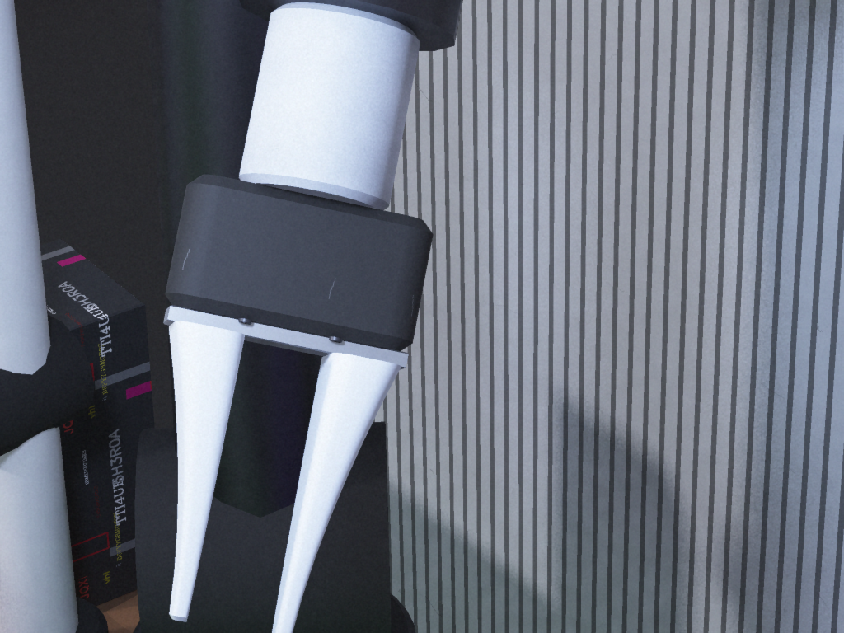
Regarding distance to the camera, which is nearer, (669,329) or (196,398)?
(196,398)

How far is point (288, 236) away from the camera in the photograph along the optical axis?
1007 millimetres

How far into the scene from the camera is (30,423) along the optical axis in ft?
4.207

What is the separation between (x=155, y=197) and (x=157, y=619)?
97.72 inches

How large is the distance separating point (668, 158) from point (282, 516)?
30.6cm

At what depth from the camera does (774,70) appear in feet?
4.418

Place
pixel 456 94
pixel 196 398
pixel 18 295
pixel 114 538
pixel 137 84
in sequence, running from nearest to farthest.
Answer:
1. pixel 196 398
2. pixel 18 295
3. pixel 114 538
4. pixel 456 94
5. pixel 137 84

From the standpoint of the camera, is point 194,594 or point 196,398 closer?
point 196,398

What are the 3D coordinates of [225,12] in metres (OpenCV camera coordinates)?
(-0.084, -0.130, 1.180)

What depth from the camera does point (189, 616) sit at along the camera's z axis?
4.226 ft

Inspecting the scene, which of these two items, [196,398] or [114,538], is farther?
[114,538]

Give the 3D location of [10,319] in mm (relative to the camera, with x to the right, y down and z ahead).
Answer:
(-188, 1, 1261)

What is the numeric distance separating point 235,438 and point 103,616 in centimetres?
16.9

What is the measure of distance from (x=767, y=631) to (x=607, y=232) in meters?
0.234

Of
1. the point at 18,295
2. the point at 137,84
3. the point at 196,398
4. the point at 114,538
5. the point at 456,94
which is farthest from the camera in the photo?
the point at 137,84

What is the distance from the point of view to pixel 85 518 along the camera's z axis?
55.71 inches

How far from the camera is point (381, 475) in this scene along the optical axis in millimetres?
1288

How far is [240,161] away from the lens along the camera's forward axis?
1.207m

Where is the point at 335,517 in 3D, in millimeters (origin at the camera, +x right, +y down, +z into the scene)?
(-40, 93, 1279)

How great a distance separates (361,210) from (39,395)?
0.317 m

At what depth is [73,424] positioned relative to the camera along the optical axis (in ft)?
4.546

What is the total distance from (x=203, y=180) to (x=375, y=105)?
0.069 metres

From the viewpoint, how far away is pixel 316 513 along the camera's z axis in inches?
39.43
